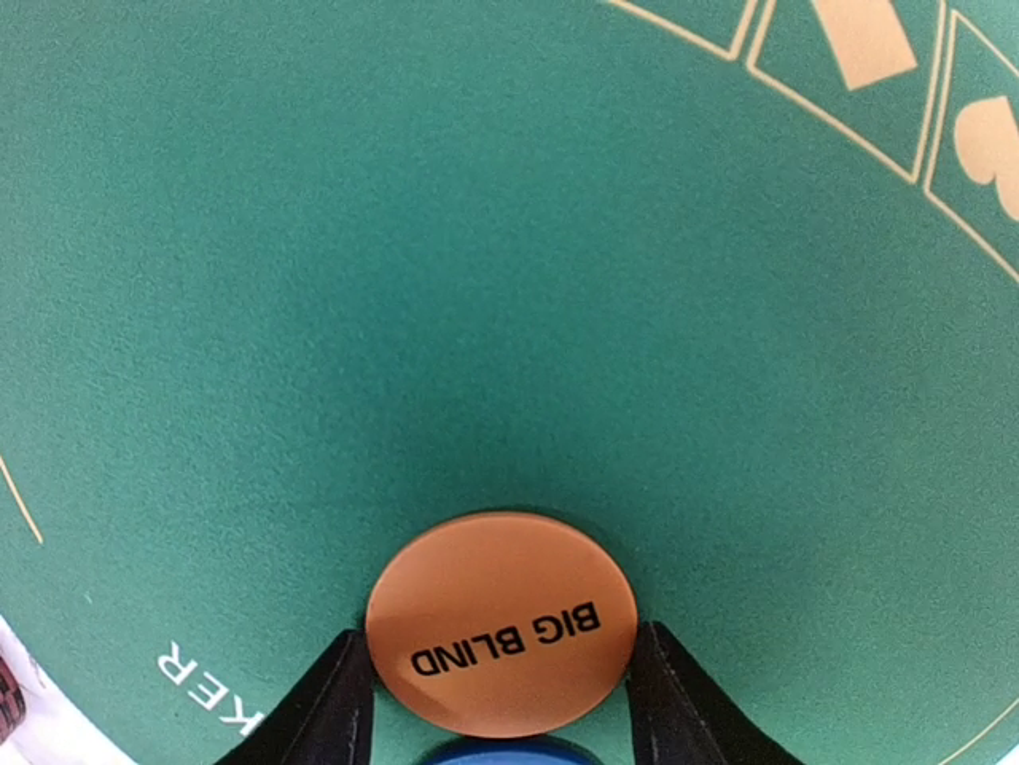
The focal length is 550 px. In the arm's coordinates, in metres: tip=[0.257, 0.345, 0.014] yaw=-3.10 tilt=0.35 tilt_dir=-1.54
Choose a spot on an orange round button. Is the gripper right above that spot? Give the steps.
Orange round button: pixel (503, 614)
Spot straight below the gripper: (503, 657)
Offset right in the picture ≈ 0.000 m
Offset up in the picture ≈ 0.012 m
Picture right, in the arm's axes = (cos(yaw), sin(yaw)) = (cos(-3.10), sin(-3.10)) = (-0.999, -0.042)
Picture up, in the arm's axes = (-sin(yaw), cos(yaw)) = (0.042, -0.999)
Move = offset right × picture right + offset up × picture up = 0.000 × (-0.999, -0.042) + 0.012 × (0.042, -0.999) = (0.001, -0.012) m
Target = tip + move = (0.257, 0.345) + (0.001, -0.012) = (0.258, 0.333) m
Length of the move = √(0.001² + (-0.012)²) = 0.012 m
Lined up (within 0.02 m)? 0.012 < 0.02, so yes
